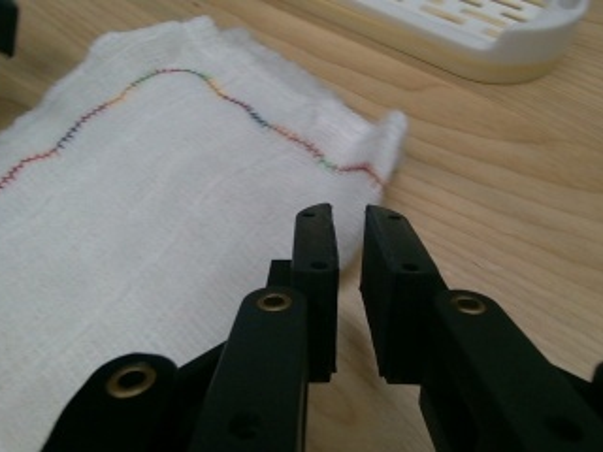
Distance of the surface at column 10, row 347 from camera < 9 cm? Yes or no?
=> No
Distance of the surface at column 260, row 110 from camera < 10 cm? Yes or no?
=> No
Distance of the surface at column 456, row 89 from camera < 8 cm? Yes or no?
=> No
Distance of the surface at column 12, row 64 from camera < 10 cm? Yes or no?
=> No
